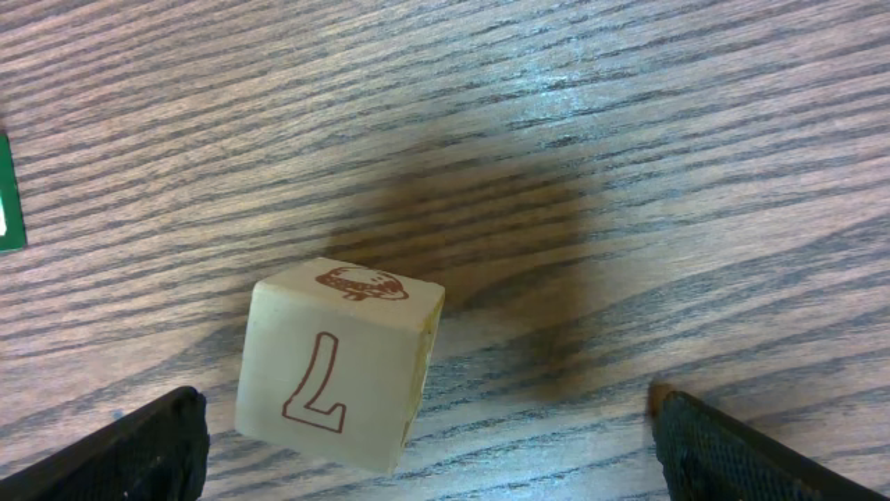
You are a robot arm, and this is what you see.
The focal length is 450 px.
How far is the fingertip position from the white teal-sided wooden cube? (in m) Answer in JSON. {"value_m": 0.034}
